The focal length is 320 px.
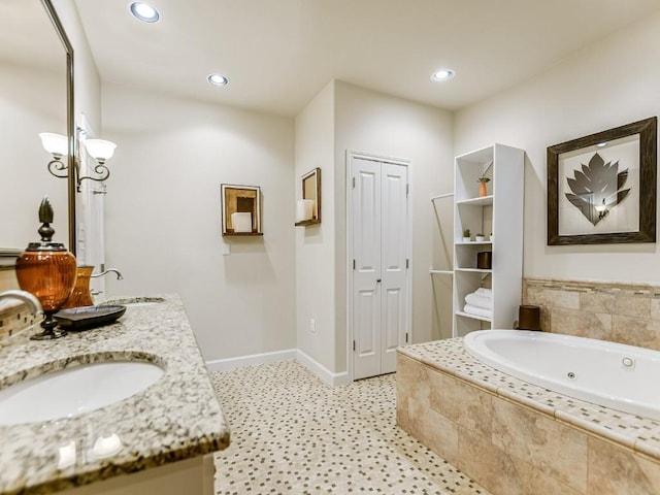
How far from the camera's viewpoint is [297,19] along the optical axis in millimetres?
2049

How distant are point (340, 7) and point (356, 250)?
1778mm

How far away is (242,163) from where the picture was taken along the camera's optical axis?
3.28 m

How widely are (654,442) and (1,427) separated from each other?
1793 mm

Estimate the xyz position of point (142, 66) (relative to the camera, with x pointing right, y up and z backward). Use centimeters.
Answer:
(-148, 143, -254)

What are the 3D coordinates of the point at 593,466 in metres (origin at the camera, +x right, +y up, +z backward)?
(0.99, -0.83, -1.21)

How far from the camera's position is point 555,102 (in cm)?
255

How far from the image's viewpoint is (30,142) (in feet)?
3.95

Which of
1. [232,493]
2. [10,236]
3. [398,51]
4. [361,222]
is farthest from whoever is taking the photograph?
[361,222]

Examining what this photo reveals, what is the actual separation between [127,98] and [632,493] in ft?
12.9

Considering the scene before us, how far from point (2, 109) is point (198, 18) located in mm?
1437

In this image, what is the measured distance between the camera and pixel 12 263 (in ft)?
3.62

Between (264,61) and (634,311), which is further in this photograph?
(264,61)

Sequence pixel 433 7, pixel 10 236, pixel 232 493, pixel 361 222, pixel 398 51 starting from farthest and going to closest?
pixel 361 222 > pixel 398 51 > pixel 433 7 > pixel 232 493 > pixel 10 236

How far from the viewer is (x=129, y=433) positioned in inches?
20.5

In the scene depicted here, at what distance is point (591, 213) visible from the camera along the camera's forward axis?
230 cm

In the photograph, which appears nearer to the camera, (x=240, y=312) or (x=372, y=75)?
(x=372, y=75)

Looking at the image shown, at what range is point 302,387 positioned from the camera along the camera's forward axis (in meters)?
2.80

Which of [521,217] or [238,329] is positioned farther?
[238,329]

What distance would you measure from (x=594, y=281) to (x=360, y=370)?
6.41 ft

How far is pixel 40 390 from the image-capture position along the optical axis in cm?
81

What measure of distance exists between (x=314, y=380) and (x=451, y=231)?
2.05m

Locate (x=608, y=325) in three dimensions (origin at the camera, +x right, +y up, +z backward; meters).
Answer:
(1.91, -0.53, -2.19)
